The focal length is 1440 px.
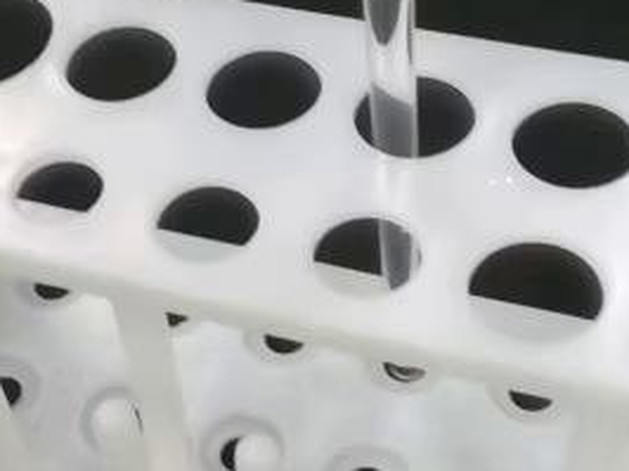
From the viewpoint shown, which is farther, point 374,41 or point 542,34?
point 542,34

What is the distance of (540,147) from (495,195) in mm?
42

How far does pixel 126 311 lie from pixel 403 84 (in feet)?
0.199

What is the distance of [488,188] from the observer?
0.823 ft

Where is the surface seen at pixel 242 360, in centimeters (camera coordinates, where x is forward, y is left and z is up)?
(33.0, 1.6, -2.9)

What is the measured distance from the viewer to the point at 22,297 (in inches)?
13.42

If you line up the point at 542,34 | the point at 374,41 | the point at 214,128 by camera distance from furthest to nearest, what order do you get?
the point at 542,34
the point at 214,128
the point at 374,41

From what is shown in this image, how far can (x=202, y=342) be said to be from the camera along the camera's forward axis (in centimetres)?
33.4

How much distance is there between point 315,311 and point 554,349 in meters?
0.038

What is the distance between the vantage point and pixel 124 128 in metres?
0.263

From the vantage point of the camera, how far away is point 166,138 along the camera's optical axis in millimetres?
261

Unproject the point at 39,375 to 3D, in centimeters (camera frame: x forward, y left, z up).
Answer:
(33.0, 6.4, -3.2)

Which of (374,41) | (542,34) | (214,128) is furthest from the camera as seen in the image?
(542,34)

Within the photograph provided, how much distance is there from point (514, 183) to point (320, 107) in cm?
3.8

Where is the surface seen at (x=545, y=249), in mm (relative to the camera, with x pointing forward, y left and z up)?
(246, -38, -3)

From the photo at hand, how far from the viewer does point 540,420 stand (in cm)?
31.8

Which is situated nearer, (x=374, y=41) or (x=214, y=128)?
(x=374, y=41)

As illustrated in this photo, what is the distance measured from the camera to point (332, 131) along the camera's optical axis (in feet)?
0.853

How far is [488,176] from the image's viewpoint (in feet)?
0.827

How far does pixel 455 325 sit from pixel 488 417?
0.300 ft

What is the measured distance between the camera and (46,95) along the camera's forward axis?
0.881 ft

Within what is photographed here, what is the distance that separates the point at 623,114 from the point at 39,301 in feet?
0.488
